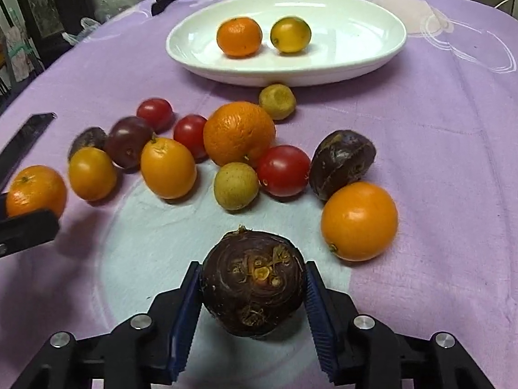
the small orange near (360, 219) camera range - 12cm
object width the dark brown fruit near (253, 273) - 4cm
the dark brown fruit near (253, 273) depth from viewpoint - 10cm
